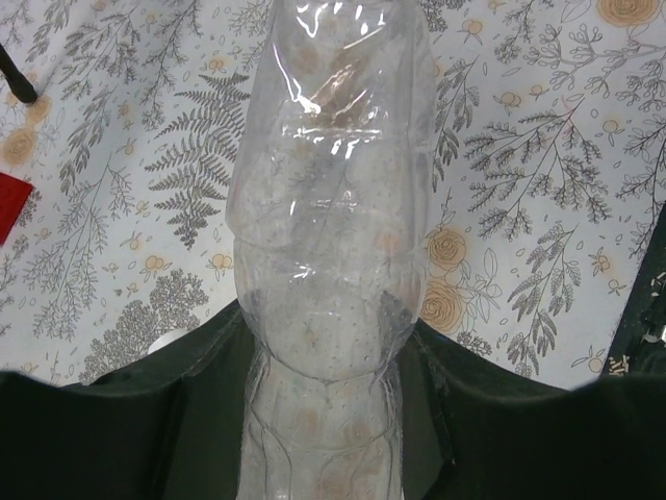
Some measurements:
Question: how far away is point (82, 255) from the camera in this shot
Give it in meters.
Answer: 0.349

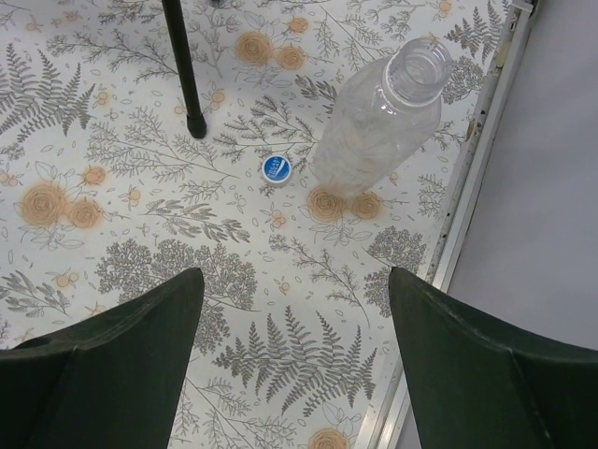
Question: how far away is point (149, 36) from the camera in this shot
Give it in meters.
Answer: 0.382

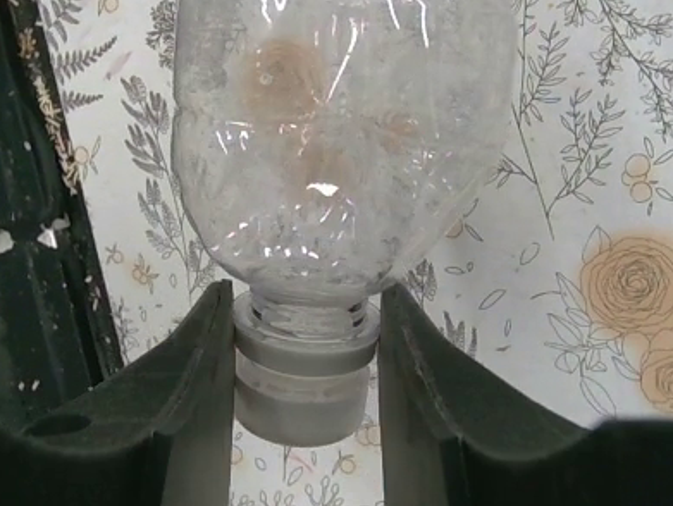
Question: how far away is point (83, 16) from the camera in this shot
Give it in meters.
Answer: 0.310

